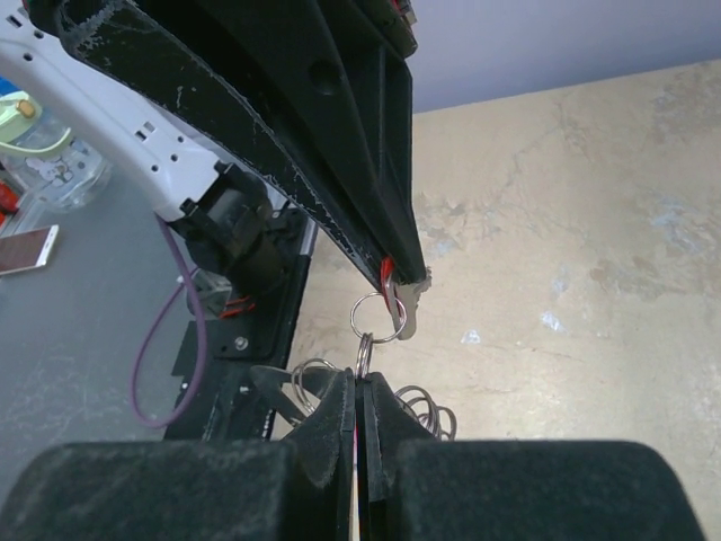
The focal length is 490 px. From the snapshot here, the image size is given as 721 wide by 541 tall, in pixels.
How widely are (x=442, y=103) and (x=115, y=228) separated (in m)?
0.495

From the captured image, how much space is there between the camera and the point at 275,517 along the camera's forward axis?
3.2 centimetres

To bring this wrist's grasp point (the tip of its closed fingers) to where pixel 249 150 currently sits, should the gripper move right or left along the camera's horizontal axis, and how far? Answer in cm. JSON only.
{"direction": "left", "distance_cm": 3.2}

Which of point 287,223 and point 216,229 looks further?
point 287,223

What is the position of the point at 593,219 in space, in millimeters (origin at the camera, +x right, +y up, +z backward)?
(226, 50, -471)

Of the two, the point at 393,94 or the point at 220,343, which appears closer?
the point at 393,94

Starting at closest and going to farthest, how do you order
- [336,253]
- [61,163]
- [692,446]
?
1. [692,446]
2. [336,253]
3. [61,163]

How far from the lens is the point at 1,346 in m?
0.638

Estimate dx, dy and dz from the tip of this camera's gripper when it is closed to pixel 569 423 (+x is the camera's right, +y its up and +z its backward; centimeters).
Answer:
(16.1, -8.9, -22.3)

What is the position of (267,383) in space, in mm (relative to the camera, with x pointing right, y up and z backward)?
(-87, -106, -460)

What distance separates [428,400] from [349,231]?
0.285m

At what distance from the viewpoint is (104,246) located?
2.276 feet

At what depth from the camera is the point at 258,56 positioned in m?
0.118

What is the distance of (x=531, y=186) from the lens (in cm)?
51.9

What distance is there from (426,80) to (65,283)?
0.558 meters

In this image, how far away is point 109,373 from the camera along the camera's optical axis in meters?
0.547

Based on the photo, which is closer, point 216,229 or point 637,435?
point 637,435

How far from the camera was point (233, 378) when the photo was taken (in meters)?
0.492

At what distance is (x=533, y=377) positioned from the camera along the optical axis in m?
0.401

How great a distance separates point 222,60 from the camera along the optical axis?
0.125 metres

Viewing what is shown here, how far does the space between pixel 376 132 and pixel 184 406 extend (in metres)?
0.381

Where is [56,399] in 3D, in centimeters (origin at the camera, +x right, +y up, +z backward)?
(-34.3, -14.5, -54.9)

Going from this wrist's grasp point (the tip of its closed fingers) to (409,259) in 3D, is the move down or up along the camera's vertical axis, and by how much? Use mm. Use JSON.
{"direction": "up", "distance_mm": 32}

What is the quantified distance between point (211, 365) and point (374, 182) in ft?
1.361

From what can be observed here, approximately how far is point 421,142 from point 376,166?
0.486 meters

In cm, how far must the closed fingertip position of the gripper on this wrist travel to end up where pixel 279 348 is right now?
36.0

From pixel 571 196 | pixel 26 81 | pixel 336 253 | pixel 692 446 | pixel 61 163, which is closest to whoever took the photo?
pixel 692 446
